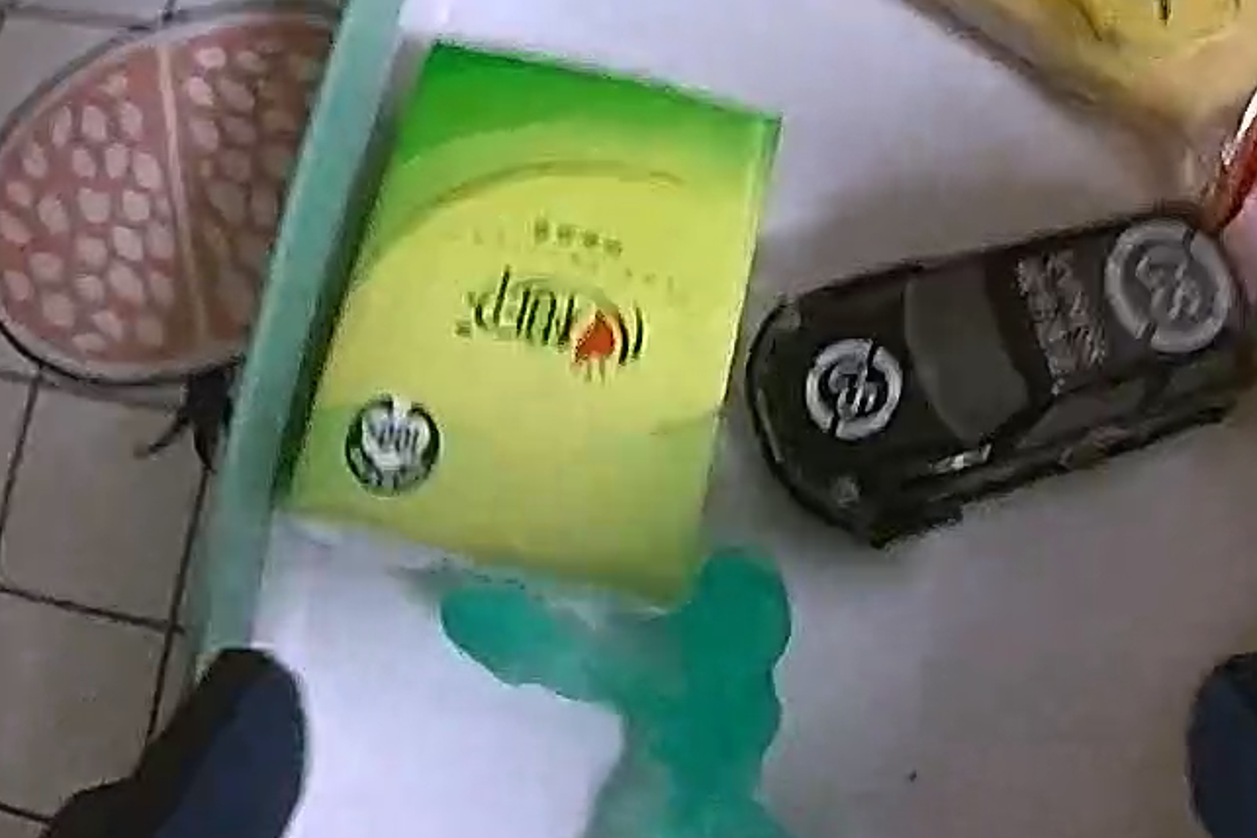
If you cropped inward from the left edge of this photo, which would be cut off first, the green packet at <543, 304> or the black toy car at <913, 392>?
Options: the green packet | the black toy car
the green packet
Horizontally speaking, is the green packet at <543, 304> between the black toy car at <913, 392> and the right edge of the image?
Options: yes | no
no
